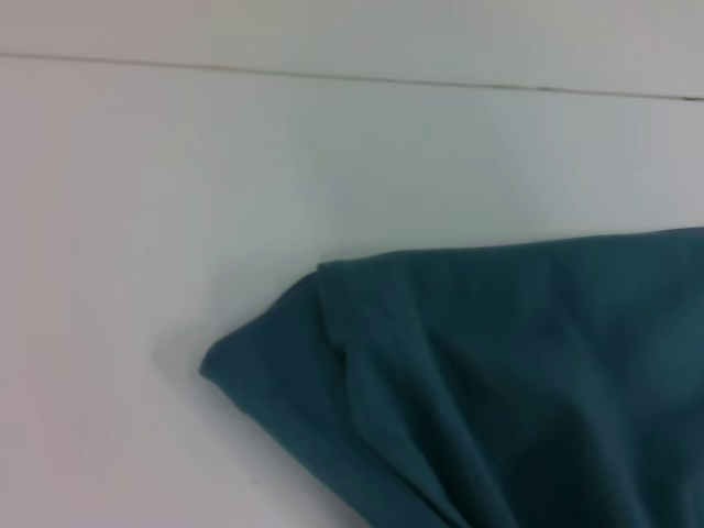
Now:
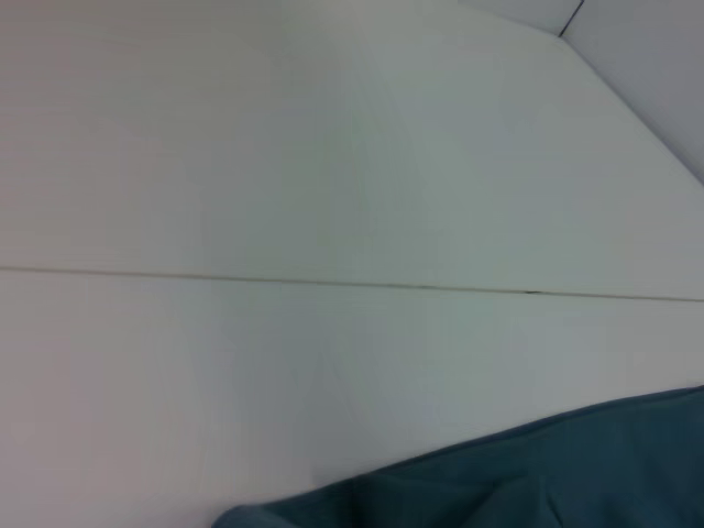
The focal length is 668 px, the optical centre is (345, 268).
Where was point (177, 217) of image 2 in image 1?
out of view
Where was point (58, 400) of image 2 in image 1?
[27, 229]
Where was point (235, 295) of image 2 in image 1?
[279, 94]
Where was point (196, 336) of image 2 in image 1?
[223, 147]
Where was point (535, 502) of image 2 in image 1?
[698, 370]
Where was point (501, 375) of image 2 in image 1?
[649, 203]
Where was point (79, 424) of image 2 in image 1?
[56, 260]
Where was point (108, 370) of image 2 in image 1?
[98, 189]
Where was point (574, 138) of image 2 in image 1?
out of view
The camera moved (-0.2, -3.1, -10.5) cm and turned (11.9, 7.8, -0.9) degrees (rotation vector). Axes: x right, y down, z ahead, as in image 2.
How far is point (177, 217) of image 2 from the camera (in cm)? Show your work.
In image 1: out of view, so can't triangulate
Depth ≈ 42.5 cm
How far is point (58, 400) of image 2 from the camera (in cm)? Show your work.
In image 1: (27, 229)
Lens distortion: small
With the camera's turn undone = (27, 229) rotated by (-11.9, -7.8, 0.9) degrees = (-97, 365)
Disparity in x = -97 - 58 = -155 px
Pixels from centre = -97 - 345 = -442 px
Depth = (focal length · move right - pixels from centre · move ahead) / disparity = (668 · (-0.2) - (-442) · (-10.5)) / (-155) = (-133.6 - 4641) / (-155) = -4774.6 / (-155) = 30.8 cm
